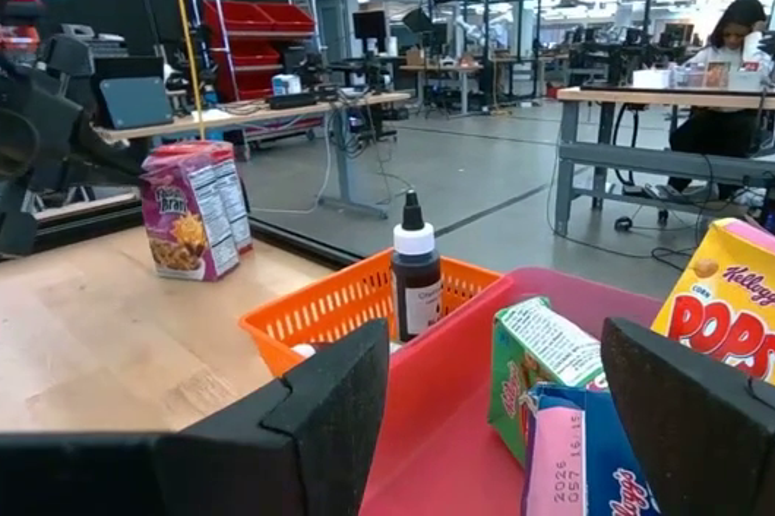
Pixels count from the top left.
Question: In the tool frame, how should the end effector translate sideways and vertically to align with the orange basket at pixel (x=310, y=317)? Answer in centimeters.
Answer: You'd move 10.7 centimetres to the left and 10.1 centimetres down.

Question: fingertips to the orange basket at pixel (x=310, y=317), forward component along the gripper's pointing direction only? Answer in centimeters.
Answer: The orange basket is 19.8 centimetres ahead.

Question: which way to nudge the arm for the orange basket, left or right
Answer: Left, I think.

